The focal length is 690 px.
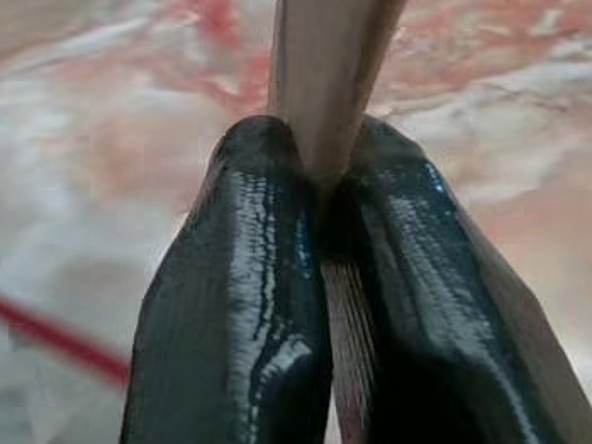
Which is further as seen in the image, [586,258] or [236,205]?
[586,258]

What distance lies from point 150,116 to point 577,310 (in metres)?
0.207

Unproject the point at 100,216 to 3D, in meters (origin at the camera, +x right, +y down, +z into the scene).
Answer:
(-0.076, -0.002, 0.260)

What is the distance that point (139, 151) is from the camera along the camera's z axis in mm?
298

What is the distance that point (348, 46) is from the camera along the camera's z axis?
0.065 m

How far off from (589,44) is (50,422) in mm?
1017

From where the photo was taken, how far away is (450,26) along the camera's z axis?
377mm

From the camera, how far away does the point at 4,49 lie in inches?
17.20

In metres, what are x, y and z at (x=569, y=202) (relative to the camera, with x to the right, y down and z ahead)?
(0.089, -0.007, 0.241)

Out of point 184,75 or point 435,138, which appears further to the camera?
point 184,75

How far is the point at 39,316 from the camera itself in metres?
0.217

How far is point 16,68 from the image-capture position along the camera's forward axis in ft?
1.333

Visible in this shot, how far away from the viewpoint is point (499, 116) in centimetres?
29.3

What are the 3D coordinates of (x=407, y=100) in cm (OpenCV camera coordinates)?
(4.9, -5.5, 31.3)

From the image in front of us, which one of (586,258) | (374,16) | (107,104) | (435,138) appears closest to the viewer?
(374,16)

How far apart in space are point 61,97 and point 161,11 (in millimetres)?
135

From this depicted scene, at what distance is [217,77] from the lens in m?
0.355

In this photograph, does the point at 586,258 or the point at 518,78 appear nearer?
the point at 586,258

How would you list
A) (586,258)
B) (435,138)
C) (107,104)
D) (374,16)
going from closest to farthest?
(374,16) < (586,258) < (435,138) < (107,104)

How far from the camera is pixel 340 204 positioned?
7.7cm

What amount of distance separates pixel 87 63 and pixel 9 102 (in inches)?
2.22

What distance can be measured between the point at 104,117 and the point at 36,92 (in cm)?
6.7

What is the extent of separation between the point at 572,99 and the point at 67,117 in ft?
0.769
